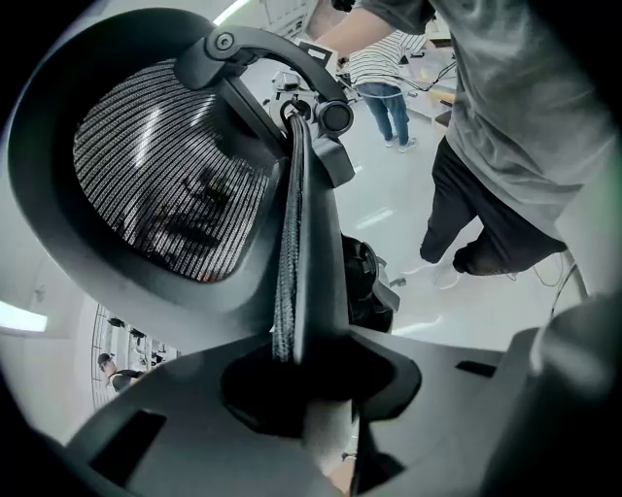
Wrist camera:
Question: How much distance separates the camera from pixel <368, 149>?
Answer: 139.1 centimeters

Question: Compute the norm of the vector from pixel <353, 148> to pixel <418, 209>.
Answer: 109.2 centimeters

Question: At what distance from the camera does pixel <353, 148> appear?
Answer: 151.5 centimeters

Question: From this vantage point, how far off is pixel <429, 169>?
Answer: 100.4 centimeters

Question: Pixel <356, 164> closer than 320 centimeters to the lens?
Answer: yes

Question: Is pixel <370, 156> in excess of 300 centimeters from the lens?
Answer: no

